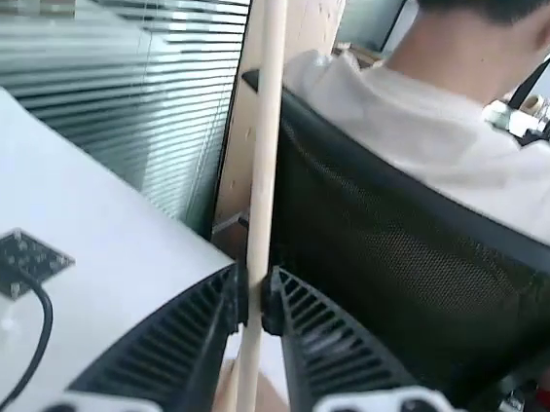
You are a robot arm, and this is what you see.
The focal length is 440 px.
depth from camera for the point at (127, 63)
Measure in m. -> 0.904 meters
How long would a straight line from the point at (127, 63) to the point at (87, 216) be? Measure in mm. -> 556 millimeters
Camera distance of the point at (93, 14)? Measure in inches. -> 31.7 inches
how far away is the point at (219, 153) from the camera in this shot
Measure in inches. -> 48.9 inches
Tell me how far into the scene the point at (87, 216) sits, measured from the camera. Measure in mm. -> 451 millimeters
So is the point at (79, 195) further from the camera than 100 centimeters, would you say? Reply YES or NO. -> NO
